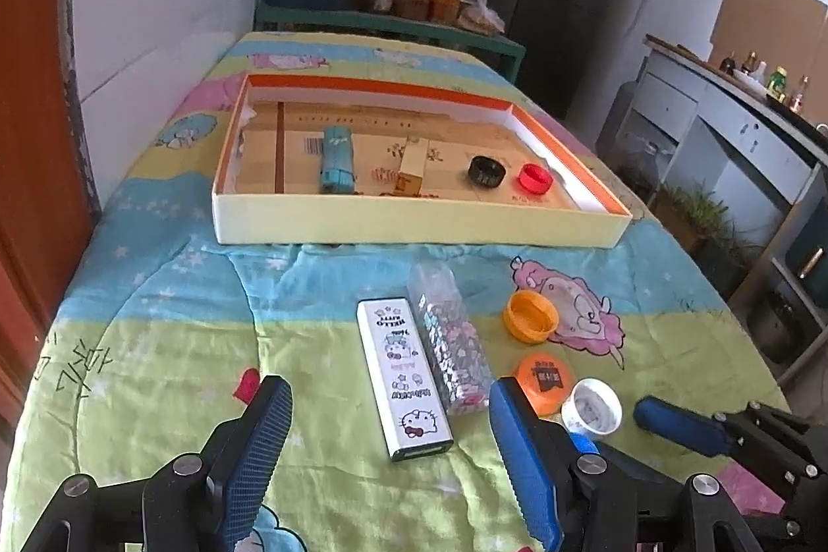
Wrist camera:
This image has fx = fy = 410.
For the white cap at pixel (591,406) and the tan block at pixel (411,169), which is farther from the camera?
The tan block is more distant.
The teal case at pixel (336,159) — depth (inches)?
Maybe 11.1 in.
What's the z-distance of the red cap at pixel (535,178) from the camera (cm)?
It's about 34.6 cm away.
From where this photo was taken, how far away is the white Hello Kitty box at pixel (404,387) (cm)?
Roughly 16.8 cm from the viewpoint.
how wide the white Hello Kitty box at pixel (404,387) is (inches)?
Just about 1.1 in.
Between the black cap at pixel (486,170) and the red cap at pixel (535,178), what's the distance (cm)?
Somewhere around 6.1 cm.
